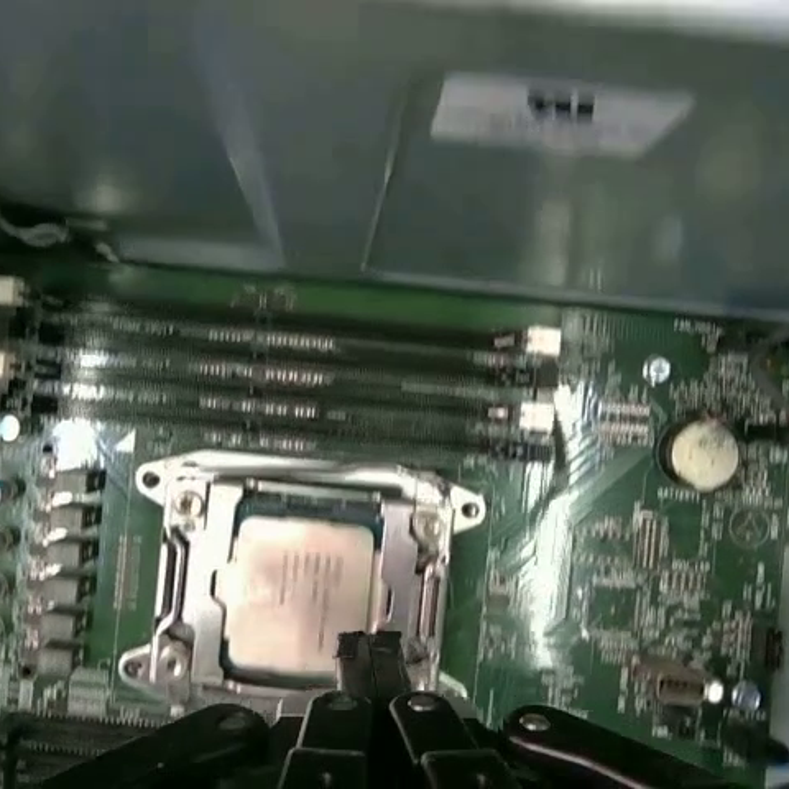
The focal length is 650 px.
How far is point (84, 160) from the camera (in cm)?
12.4
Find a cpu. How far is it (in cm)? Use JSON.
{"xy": [295, 585], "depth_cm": 18.6}
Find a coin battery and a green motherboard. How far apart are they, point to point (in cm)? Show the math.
Coin battery: at (702, 449), depth ≈ 19.0 cm
Green motherboard: at (612, 544), depth ≈ 19.5 cm
Offset across the image ≈ 3.8 cm
Depth offset = 19.5 - 19.0 = 0.5 cm
Distance = sqrt(offset across the image^2 + depth offset^2) = sqrt(3.8^2 + 0.5^2) = 3.8 cm
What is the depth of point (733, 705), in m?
0.19
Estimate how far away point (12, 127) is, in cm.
11.1
